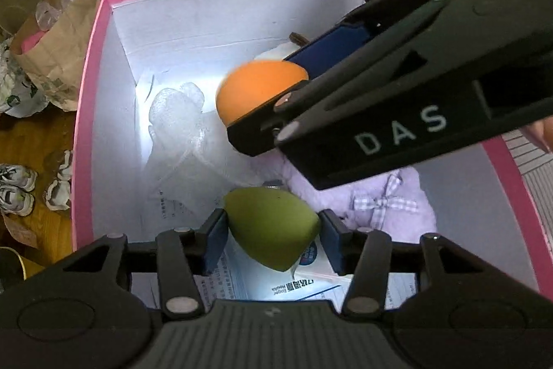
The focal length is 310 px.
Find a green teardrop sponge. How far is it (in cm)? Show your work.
Pixel: (270, 223)
Edge pixels: (230, 192), (304, 250)
Apparent size = sqrt((304 - 230)**2 + (250 - 192)**2) = 94 px
Physical size ~ 4.3 cm
Depth = focal length * physical size / apparent size = 310 * 4.3 / 94 = 14.2 cm
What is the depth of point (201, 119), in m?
0.19
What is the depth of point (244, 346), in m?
0.05
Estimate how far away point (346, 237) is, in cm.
10.6
